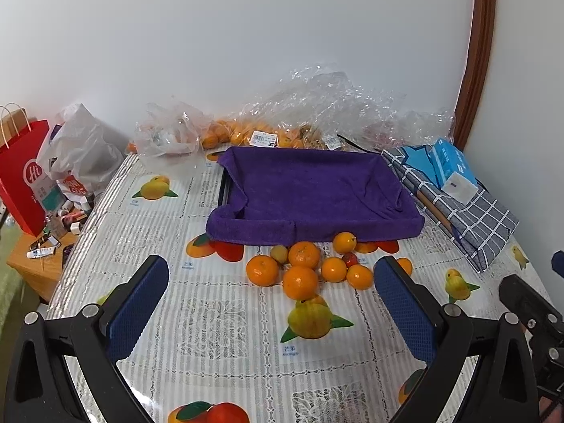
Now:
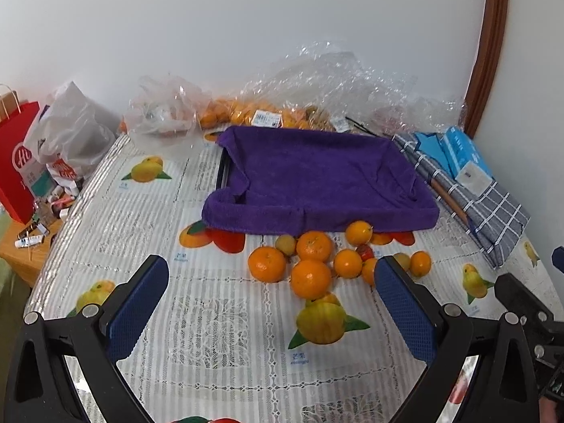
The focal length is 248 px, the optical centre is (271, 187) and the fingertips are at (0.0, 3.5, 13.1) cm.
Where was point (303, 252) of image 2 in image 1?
[294, 260]
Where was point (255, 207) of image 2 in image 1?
[253, 221]
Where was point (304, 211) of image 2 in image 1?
[295, 224]
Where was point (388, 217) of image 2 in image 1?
[373, 228]
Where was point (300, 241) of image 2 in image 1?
[291, 251]
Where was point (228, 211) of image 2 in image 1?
[228, 226]
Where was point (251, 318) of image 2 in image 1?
[248, 316]
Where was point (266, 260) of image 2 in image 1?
[261, 267]
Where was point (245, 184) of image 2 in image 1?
[244, 201]
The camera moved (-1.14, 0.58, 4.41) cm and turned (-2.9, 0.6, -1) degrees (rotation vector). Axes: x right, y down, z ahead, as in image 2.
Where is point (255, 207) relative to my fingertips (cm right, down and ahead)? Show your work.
In image 1: (253, 221)
Lens distortion: small
Corrected for the turn = (253, 221) rotated by (2.9, -0.6, 1) degrees = (250, 208)
Shift in x = 250 - 255 = -5 px, too small to triangulate
Depth by eye ≈ 29.3 cm
Right of the camera = (x - centre x) · depth / focal length = (255 - 271) · 29.3 / 248 = -1.9 cm
Down from the camera = (y - centre y) · depth / focal length = (207 - 187) · 29.3 / 248 = 2.4 cm
Offset = (right, down, depth) - fingertips = (-1.9, 2.4, 29.3) - (0.0, 3.5, 13.1) = (-1.9, -1.1, 16.2) cm
Is that point where the fingertips would close? no
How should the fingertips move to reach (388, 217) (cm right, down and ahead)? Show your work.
In image 1: (373, 228)
Lens distortion: too large to triangulate
Depth by eye ≈ 30.9 cm
Right of the camera ≈ 15.9 cm
Down from the camera ≈ 4.2 cm
Offset = (right, down, depth) - fingertips = (15.9, 4.2, 30.9) - (0.0, 3.5, 13.1) = (15.9, 0.7, 17.8) cm
Is that point where the fingertips would close? no
